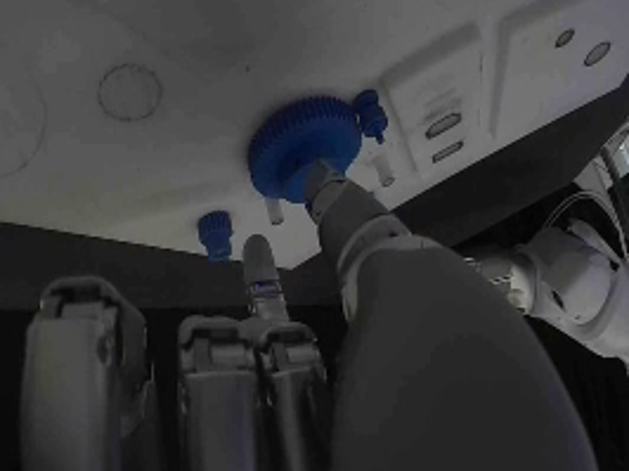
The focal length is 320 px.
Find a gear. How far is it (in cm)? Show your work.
Location: (308, 145)
Edges: (255, 183), (351, 110)
Apparent size = √((351 − 255)² + (183 − 110)²) = 121 px
True size ≈ 5.4 cm
Depth = focal length × true size / apparent size = 320 × 5.4 / 121 = 14.3 cm
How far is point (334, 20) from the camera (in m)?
0.101
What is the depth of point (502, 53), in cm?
13.9
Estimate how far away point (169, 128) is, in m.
0.113
